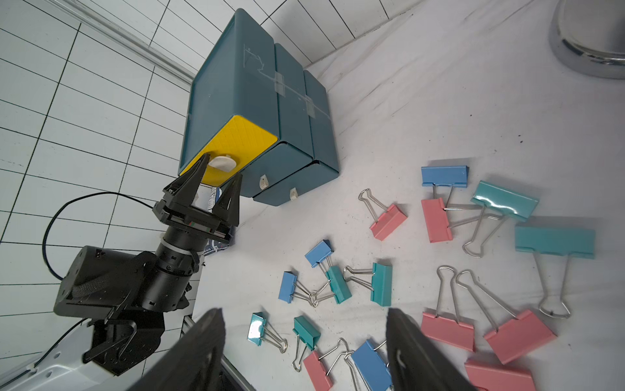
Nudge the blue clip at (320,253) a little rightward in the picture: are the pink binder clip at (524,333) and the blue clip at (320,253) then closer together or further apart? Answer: Closer together.
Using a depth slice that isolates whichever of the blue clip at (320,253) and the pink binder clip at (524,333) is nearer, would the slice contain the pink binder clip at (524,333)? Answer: Yes.
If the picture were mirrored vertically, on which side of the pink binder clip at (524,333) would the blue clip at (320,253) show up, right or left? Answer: Left.
